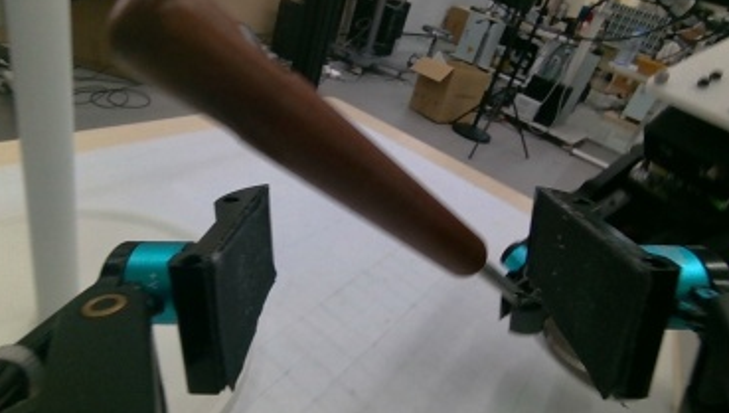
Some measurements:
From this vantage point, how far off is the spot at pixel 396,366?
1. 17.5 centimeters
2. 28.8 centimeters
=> 2. 28.8 centimeters
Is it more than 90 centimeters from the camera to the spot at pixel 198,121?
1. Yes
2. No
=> 2. No
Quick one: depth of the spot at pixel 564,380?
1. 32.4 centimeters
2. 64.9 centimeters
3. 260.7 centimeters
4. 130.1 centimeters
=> 1. 32.4 centimeters
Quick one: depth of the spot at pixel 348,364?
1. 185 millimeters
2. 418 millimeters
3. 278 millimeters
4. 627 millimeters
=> 3. 278 millimeters
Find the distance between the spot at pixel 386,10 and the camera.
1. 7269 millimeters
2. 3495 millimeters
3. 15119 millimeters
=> 2. 3495 millimeters
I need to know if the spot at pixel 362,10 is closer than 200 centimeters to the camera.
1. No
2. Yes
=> 1. No
